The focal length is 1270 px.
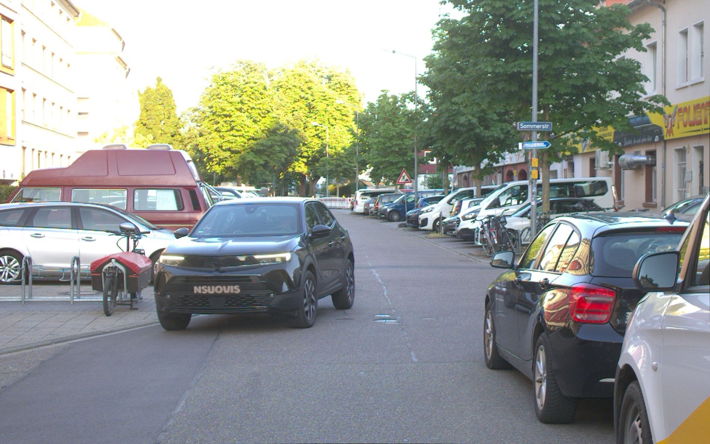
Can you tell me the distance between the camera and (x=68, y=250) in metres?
22.0

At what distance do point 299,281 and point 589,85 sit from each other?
19.9 metres

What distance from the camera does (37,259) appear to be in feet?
60.5

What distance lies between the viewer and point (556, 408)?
831cm

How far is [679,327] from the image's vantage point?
210 inches

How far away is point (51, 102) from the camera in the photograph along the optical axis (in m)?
71.5

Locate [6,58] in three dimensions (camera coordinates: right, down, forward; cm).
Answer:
(-1647, -749, 6021)

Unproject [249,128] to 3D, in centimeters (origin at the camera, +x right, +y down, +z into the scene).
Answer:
(-650, -554, 7957)

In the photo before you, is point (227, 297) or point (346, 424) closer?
point (346, 424)

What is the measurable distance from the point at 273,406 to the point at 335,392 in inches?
32.8

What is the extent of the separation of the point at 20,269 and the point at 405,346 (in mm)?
10827

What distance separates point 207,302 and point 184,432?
6.08 m

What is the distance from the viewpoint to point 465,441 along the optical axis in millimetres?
8127

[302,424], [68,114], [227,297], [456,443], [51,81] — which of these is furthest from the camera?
[68,114]

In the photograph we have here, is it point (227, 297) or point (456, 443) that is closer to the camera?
point (456, 443)

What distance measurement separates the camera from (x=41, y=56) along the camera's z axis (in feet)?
225

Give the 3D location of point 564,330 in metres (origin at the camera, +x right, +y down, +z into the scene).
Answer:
(1.33, 0.71, 7.99)

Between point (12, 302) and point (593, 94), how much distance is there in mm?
19069

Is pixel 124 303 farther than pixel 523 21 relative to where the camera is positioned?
No

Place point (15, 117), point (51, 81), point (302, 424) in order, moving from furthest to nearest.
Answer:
1. point (51, 81)
2. point (15, 117)
3. point (302, 424)

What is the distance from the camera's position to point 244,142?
3120 inches

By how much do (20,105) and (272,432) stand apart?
57769 millimetres

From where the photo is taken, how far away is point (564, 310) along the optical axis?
26.7 feet
